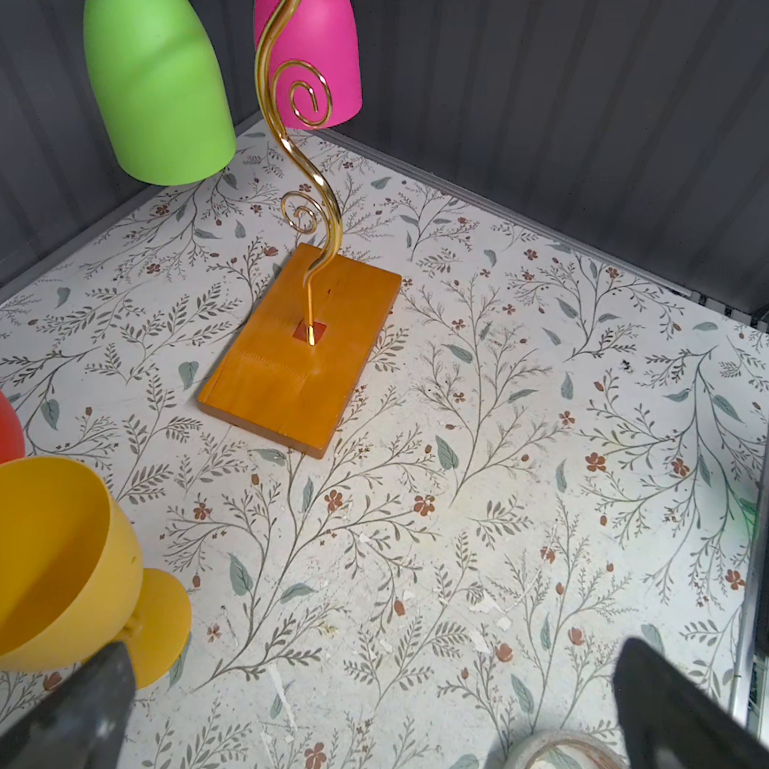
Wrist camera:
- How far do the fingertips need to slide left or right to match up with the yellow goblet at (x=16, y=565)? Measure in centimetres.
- 18.5 centimetres left
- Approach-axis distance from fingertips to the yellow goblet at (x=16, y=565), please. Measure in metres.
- 0.131 metres
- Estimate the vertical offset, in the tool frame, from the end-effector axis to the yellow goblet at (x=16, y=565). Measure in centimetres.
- 10.4 centimetres down
